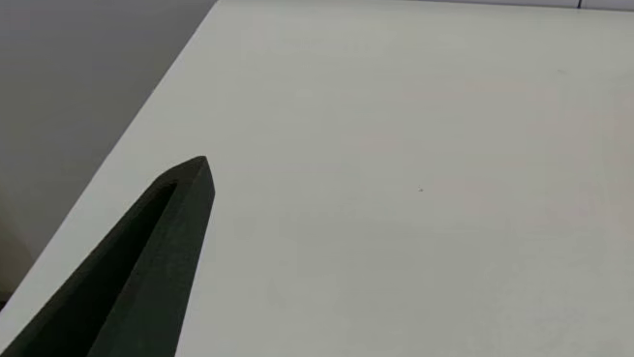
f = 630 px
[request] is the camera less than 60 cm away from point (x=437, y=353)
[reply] Yes.
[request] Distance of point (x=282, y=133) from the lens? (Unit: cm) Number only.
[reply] 49.4
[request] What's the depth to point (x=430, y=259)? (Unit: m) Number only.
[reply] 0.385
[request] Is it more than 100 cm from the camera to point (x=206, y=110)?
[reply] No.
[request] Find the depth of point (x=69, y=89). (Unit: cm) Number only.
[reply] 84.8
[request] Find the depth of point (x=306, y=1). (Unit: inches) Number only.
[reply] 26.8
